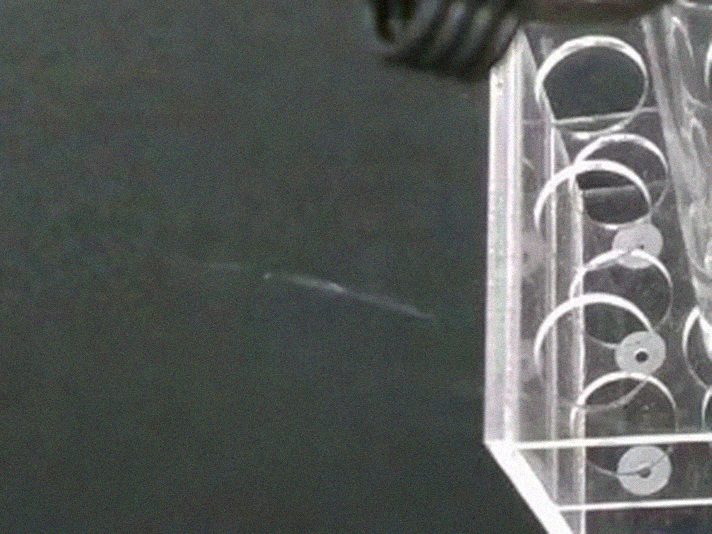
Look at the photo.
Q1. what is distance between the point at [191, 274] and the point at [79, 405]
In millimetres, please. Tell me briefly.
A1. Around 39 millimeters, point to point.

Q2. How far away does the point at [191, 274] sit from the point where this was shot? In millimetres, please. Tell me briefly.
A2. 349 millimeters, roughly.

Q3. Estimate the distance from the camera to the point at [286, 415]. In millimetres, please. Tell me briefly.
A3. The point at [286, 415] sits about 327 millimeters away.

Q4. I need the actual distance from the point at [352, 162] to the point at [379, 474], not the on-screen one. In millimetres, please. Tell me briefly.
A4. 76 millimeters

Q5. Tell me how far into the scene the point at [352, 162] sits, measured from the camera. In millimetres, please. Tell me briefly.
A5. Approximately 348 millimeters.

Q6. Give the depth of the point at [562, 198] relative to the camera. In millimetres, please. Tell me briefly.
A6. It's roughly 292 millimeters from the lens.

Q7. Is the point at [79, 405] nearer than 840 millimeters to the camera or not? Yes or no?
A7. Yes.

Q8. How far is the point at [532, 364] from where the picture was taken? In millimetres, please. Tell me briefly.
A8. About 248 millimeters from the camera.

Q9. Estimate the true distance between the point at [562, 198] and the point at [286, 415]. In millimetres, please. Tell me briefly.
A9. The distance is about 81 millimeters.

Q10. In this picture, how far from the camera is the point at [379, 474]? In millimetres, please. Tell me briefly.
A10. Its depth is about 315 millimeters.

